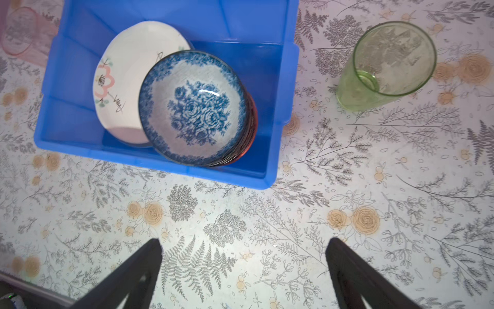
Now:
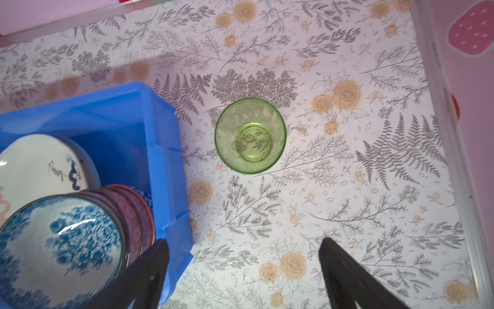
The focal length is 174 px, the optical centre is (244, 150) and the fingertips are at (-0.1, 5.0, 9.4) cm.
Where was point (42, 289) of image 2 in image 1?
[163, 137]
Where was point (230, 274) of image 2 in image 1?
[297, 209]
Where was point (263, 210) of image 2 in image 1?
[348, 159]
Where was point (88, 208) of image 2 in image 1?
[207, 88]
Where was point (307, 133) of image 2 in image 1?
[417, 97]
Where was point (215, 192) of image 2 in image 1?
[302, 129]
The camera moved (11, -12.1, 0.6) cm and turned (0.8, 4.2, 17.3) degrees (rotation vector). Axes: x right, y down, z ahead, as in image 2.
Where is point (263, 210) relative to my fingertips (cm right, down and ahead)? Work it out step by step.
Same point in image 1: (348, 159)
Lens distortion: small
With the camera's turn undone = (348, 159) rotated by (-0.8, -4.2, -17.3) degrees = (330, 133)
Shift in y = 133 - 210 = -77 px
Pixels from centre = 133 - 150 = -17 px
Depth = (focal length * move down - pixels from centre * move ahead) / shift = (174 * (-12.1) - (-17) * 0.6) / (-77) = (-2105.4 - (-10.2)) / (-77) = -2095.2 / (-77) = 27.2 cm
Right of the camera: about 3.0 cm
Down from the camera: about 8.8 cm
From the fingertips = (right, down, depth) - fingertips = (3.0, 8.8, 27.2) - (-0.1, 5.0, 9.4) = (3.1, 3.8, 17.8) cm
Between the fingers? no
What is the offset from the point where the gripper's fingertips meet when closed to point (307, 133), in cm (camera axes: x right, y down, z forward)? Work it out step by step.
Same point in image 1: (417, 97)
Lens distortion: small
With the camera's turn undone = (417, 97) rotated by (-0.8, -4.2, -17.3) degrees = (372, 59)
Shift in y = 59 - 133 = -74 px
Pixels from centre = 59 - 150 = -91 px
Depth = (focal length * move down - pixels from centre * move ahead) / shift = (174 * (-12.1) - (-91) * 0.6) / (-74) = (-2105.4 - (-54.6)) / (-74) = -2050.8 / (-74) = 27.7 cm
Right of the camera: about 10.2 cm
Down from the camera: about -2.5 cm
From the fingertips = (right, down, depth) - fingertips = (10.2, -2.5, 27.7) - (-0.1, 5.0, 9.4) = (10.3, -7.5, 18.3) cm
Between the fingers? no
